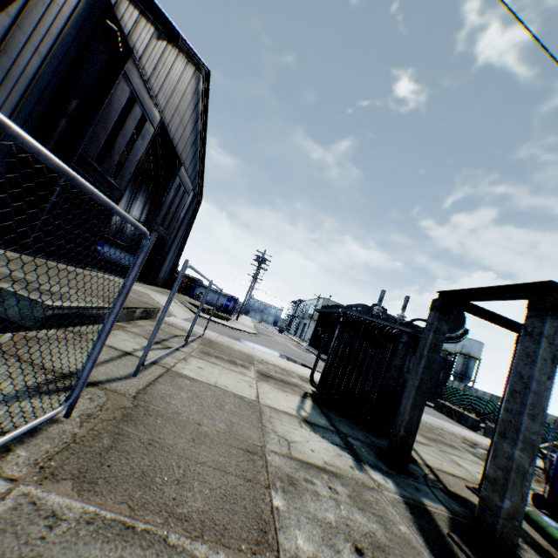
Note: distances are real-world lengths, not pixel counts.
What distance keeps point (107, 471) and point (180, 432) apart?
1.19 m

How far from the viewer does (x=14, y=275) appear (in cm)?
668

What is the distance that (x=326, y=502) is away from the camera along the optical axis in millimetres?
3328

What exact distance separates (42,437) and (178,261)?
3144 centimetres

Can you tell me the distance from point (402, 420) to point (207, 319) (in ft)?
61.5

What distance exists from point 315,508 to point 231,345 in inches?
391

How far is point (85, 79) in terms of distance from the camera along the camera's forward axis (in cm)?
1212

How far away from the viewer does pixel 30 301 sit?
5.23m

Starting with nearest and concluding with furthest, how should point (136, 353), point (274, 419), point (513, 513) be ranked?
1. point (513, 513)
2. point (274, 419)
3. point (136, 353)

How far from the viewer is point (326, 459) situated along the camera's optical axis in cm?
456

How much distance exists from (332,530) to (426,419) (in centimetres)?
1351

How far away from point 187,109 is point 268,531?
24.7 metres

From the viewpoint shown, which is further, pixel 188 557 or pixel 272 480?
pixel 272 480

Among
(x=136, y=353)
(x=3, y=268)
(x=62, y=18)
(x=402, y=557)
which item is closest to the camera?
(x=402, y=557)

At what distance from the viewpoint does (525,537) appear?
4.57 m

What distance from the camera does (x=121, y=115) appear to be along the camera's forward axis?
1510cm

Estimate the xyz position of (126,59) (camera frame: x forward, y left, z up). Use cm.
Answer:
(1306, 712, 1027)

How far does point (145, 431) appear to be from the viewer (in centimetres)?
332

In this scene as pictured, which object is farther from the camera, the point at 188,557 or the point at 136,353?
the point at 136,353

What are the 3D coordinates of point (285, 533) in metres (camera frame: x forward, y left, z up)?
(2.58, -0.06, -2.35)

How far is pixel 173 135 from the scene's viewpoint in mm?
20438

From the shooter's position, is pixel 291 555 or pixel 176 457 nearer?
pixel 291 555

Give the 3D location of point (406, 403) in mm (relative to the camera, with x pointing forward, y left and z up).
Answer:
(5652, -2588, -2517)
